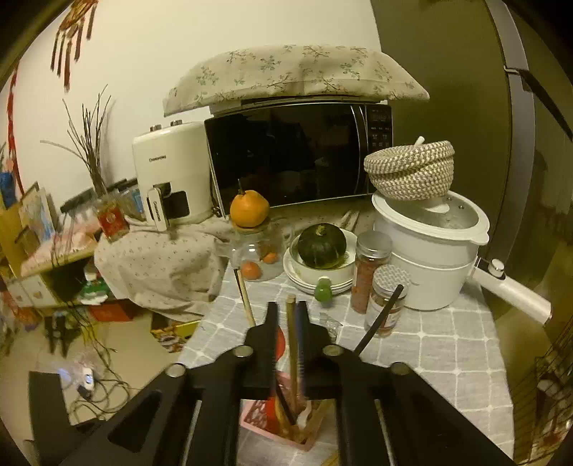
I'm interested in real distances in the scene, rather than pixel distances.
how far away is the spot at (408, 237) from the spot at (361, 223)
~0.329 metres
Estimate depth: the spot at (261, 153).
~0.449 metres
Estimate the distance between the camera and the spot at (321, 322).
~0.380 metres
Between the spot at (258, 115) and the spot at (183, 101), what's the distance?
~0.162 metres
